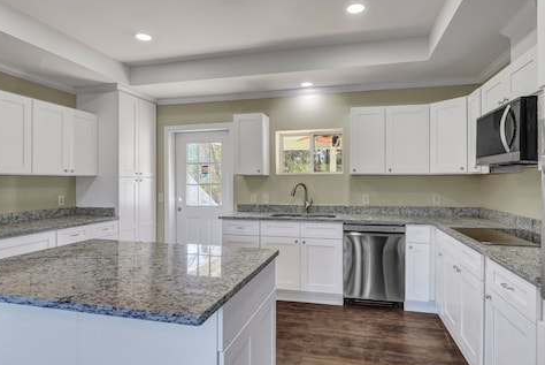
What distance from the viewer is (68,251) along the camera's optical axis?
6.26 feet

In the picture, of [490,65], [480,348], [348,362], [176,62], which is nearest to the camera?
[480,348]

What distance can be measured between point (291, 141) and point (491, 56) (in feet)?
7.54

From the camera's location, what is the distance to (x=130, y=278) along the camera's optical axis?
4.57 feet

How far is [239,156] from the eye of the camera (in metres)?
4.08

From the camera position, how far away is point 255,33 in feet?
9.91

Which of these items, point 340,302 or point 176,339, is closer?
point 176,339

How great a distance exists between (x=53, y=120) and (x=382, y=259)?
3.72 metres

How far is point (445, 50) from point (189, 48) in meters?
2.48

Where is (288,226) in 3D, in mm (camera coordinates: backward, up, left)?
(-3544, -477, -174)

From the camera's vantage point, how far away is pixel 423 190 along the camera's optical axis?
3.77 meters

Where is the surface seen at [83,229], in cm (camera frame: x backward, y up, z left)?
(-344, -49, 199)

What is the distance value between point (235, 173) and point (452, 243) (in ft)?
8.27

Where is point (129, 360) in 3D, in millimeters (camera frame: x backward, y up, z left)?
(-1210, -659, 529)

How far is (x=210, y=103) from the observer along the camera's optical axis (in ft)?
14.5

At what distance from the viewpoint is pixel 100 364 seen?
1238 mm

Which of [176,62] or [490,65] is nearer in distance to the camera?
[490,65]

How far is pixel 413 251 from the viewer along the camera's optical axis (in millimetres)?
3217

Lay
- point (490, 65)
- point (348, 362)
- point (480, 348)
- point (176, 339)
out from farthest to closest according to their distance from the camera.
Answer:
point (490, 65)
point (348, 362)
point (480, 348)
point (176, 339)

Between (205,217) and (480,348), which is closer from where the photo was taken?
(480,348)

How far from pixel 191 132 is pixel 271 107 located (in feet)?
4.03

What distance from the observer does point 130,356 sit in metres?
1.21

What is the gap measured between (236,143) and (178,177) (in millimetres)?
1141
